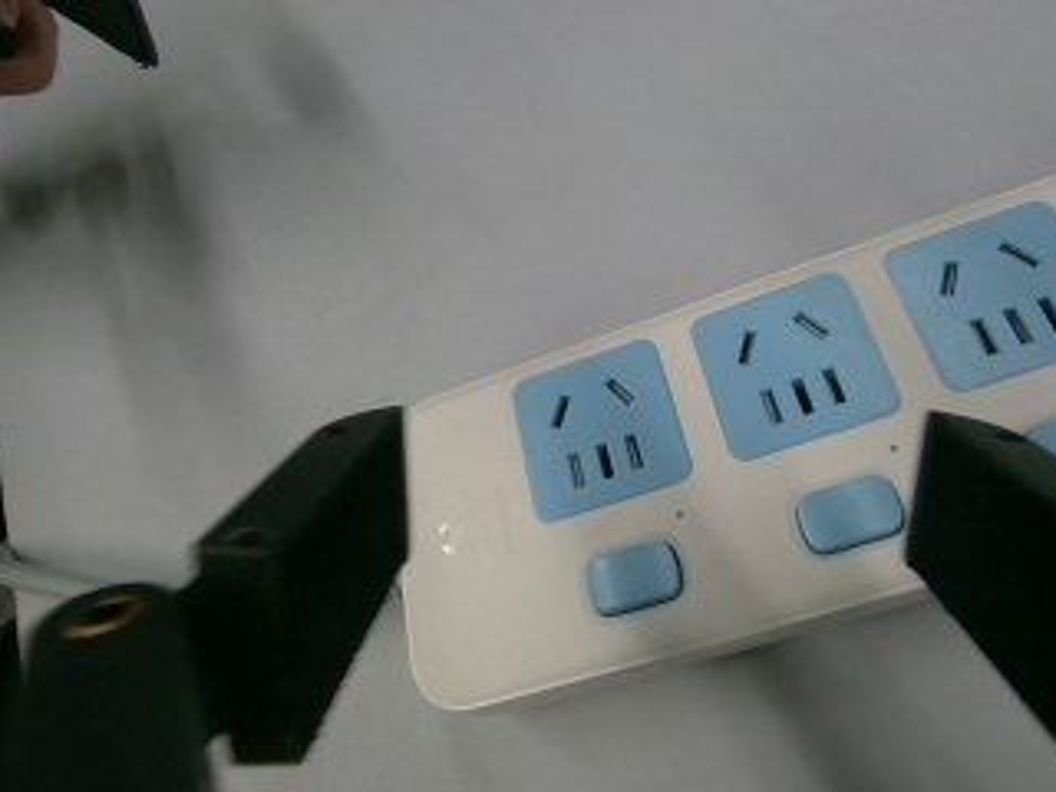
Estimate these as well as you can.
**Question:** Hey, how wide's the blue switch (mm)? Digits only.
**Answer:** 12

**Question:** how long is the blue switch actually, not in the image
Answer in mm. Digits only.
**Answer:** 19

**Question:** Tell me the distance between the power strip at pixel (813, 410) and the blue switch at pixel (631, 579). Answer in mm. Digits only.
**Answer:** 49

